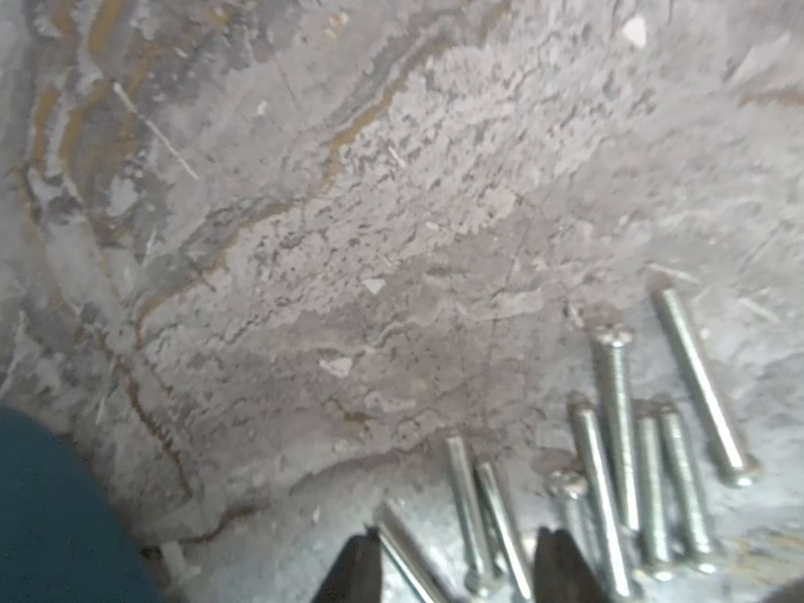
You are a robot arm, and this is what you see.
<question>vertical offset, wrist-cam image, gripper line to the threaded silver screw seen at (615, 336)
[centimetres] A rough figure will do. Spell it out.</question>
<answer>Up by two centimetres.</answer>
<question>quick check: the threaded silver screw seen at (615, 336) left or right of the tool tip</question>
<answer>Right.</answer>
<question>How much further along its pointing direction must the tool tip go to reach the level of the threaded silver screw seen at (615, 336) (centimetres)? A rough figure will do. Spell it out.</question>
<answer>Three centimetres.</answer>
